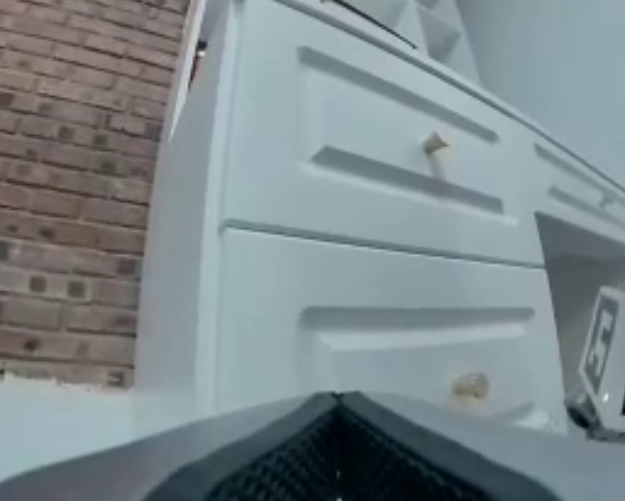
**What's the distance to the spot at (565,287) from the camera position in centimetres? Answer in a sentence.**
The camera is 90.5 cm from the spot at (565,287).

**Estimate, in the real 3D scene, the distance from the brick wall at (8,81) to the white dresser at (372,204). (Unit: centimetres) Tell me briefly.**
~97.4 cm

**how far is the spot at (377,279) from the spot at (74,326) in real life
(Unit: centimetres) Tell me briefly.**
Close to 71.5 cm.

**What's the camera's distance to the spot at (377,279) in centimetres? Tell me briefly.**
26.9 cm, roughly.

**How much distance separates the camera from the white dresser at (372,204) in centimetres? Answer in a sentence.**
Its depth is about 28.6 cm.

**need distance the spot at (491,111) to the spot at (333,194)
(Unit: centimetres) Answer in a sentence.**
I'd say 30.7 cm.

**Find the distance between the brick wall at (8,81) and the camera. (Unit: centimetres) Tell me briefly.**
About 70.8 cm.

